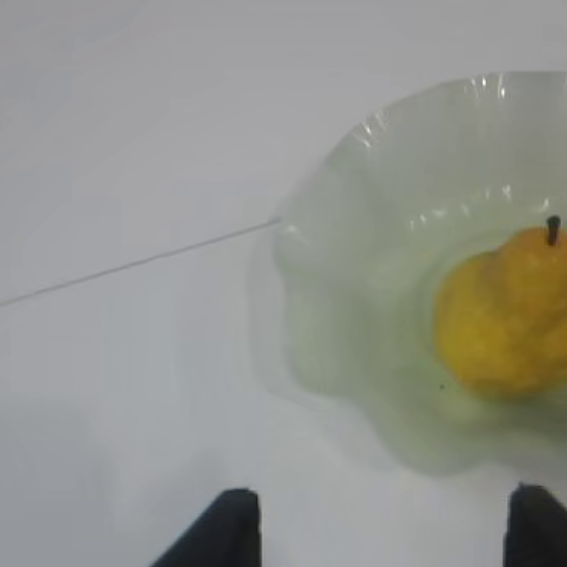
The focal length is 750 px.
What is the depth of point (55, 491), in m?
0.390
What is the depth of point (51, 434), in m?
0.407
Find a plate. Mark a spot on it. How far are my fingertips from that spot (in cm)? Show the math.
Where the fingertips would meet: pixel (380, 541), depth ≈ 12.0 cm
Plate: pixel (382, 169), depth ≈ 40.1 cm
Ahead = object depth − fingertip depth = 40.1 − 12.0 = 28.1 cm
Right of the fingertips ≈ 0.6 cm
Down from the fingertips ≈ -12.4 cm
Distance = √(ahead² + right² + down²) = √(28.1² + 0.6² + (-12.4)²) = 30.7 cm
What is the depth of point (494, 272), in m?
0.318
